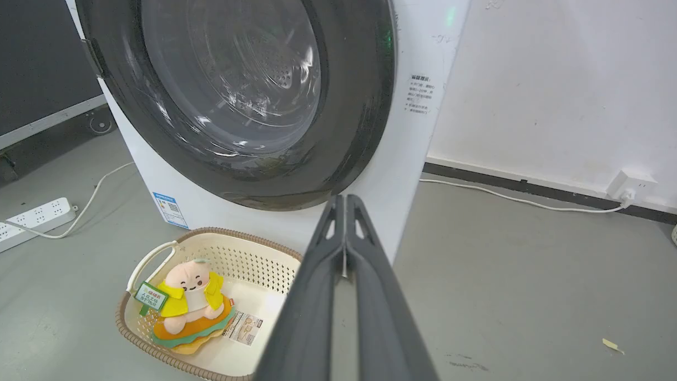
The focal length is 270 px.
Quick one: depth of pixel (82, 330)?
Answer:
54.1 centimetres.
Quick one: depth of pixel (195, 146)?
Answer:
48.1 centimetres.
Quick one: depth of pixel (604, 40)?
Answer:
63.2 centimetres.
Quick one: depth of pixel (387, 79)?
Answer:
29.3 centimetres.
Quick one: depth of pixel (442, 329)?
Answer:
58.7 centimetres.
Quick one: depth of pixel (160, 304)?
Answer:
46.5 centimetres.
